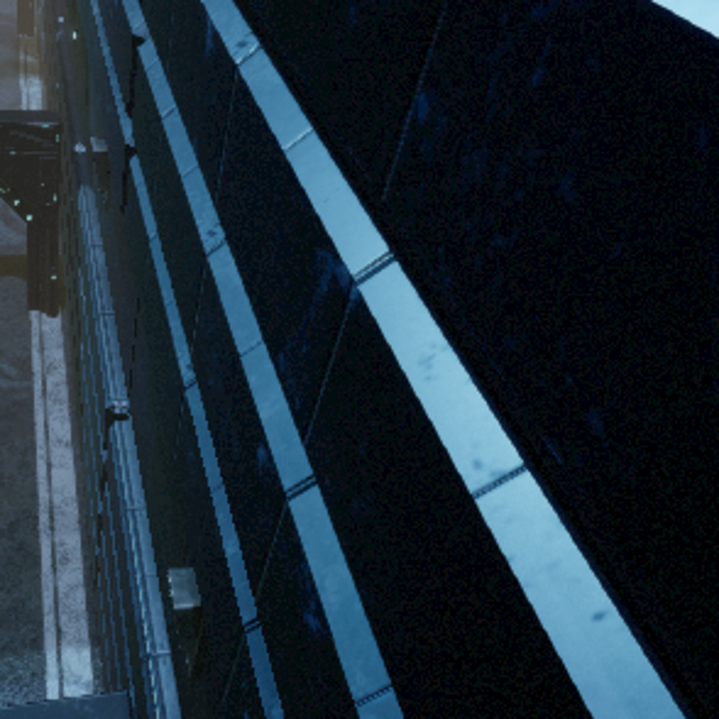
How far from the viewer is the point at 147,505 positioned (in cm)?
710

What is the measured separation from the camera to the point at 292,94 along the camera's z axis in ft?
9.41

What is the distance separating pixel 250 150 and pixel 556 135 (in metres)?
1.85

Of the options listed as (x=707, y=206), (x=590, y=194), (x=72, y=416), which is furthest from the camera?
(x=72, y=416)

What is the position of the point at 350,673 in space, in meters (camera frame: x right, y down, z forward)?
(-0.04, 0.92, 2.36)

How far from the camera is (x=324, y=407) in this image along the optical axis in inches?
96.1

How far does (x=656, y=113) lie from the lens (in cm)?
123

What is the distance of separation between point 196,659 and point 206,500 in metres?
1.93

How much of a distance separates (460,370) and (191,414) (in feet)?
8.58

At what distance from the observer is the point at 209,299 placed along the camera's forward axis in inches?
148

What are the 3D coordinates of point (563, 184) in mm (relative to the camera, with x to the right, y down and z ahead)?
(332, -300, 1418)

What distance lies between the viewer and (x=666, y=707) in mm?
1372

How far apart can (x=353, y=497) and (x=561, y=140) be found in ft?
3.92

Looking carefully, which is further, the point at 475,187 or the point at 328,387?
the point at 328,387

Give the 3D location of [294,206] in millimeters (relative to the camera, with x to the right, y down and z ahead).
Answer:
(-231, -516, 2620)

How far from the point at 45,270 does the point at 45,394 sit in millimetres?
3080

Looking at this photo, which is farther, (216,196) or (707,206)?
(216,196)

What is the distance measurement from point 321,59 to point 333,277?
66 cm

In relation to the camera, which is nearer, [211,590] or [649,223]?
[649,223]

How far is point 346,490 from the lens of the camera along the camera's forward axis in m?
2.31

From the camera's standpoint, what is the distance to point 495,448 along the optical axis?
174cm

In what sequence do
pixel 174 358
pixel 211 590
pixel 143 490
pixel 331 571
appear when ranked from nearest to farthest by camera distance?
pixel 331 571 → pixel 211 590 → pixel 174 358 → pixel 143 490

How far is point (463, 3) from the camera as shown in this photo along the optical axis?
1.67 metres
